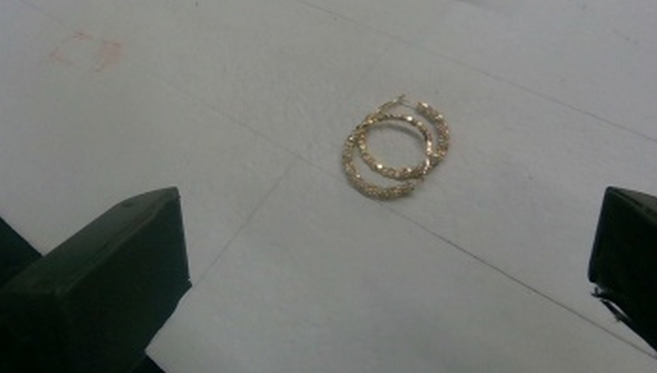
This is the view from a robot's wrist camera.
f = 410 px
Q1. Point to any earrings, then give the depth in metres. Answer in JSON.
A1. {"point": [398, 149], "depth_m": 0.20}

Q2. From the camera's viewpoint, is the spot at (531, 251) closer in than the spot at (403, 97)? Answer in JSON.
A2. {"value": true}

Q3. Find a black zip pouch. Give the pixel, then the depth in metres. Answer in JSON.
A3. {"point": null, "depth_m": null}

